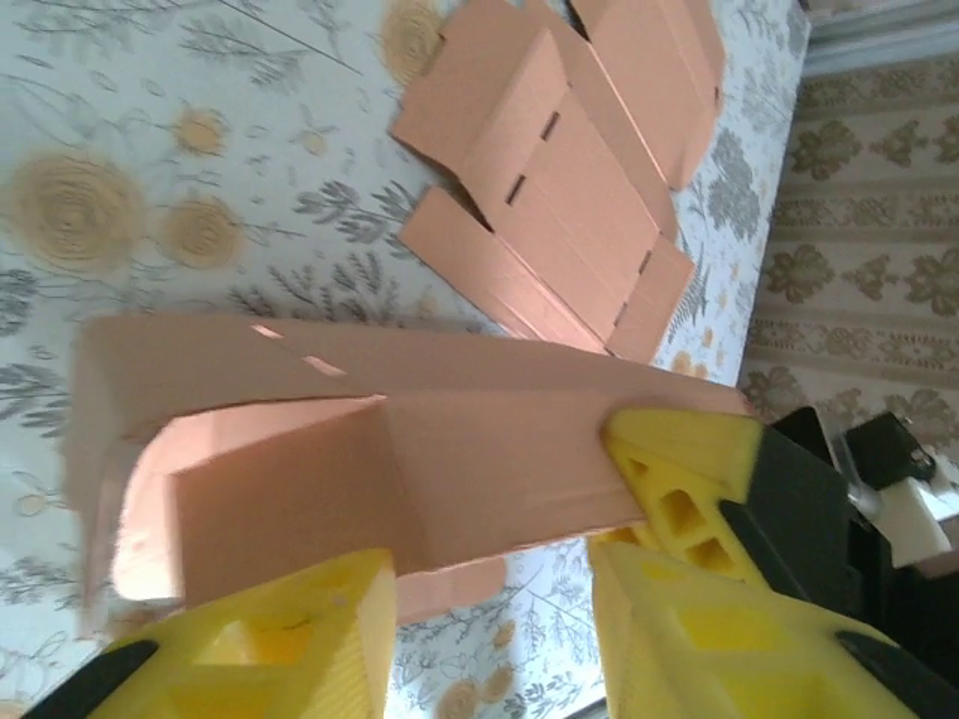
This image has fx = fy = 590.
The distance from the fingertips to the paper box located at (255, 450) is 5.4 cm.
